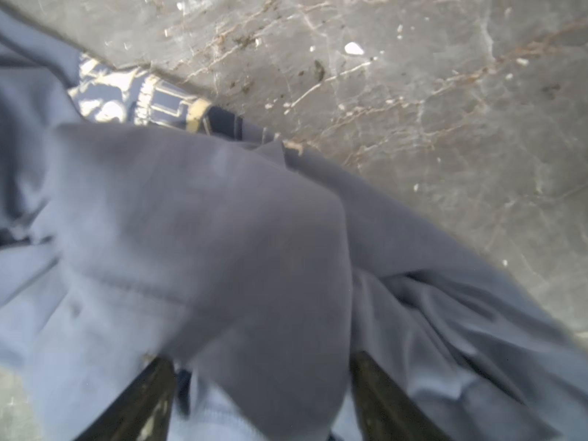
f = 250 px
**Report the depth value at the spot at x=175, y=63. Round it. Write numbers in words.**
fourteen centimetres

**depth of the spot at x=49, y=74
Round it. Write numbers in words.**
fourteen centimetres

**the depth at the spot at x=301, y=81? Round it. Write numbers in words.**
fourteen centimetres

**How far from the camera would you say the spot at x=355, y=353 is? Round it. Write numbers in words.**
nine centimetres

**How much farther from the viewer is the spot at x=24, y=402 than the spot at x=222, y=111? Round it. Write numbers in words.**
five centimetres

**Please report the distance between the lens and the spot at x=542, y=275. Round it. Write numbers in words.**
thirteen centimetres

